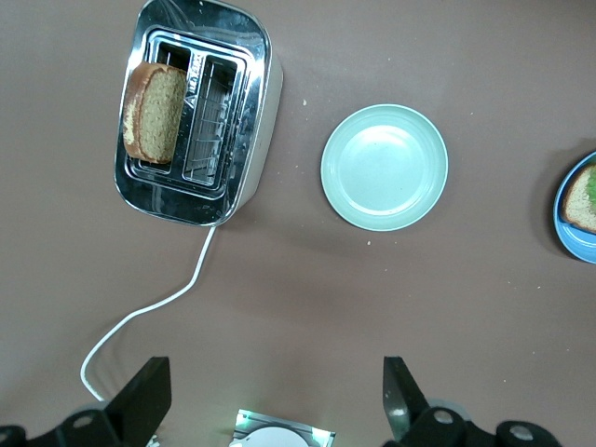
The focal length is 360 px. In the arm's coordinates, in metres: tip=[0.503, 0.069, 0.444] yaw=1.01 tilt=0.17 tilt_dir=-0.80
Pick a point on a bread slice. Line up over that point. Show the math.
Bread slice: at (154, 97)
Going straight down, the gripper lands at: (305, 195)
Gap right in the picture ≈ -0.147 m
Gap up in the picture ≈ 0.140 m
Picture right, in the arm's axes = (cos(yaw), sin(yaw)) = (cos(1.01), sin(1.01)) = (0.532, 0.847)
Picture up, in the arm's axes = (-sin(yaw), cos(yaw)) = (-0.847, 0.532)
Move = gap right × picture right + gap up × picture up = -0.147 × (0.532, 0.847) + 0.140 × (-0.847, 0.532) = (-0.197, -0.050) m
Goal = tip + move = (0.503, 0.069) + (-0.197, -0.050) = (0.306, 0.019) m
Distance to move = √((-0.197)² + (-0.050)²) = 0.203 m
Lined up before moving (within 0.02 m)? 0.203 ≥ 0.02, so no
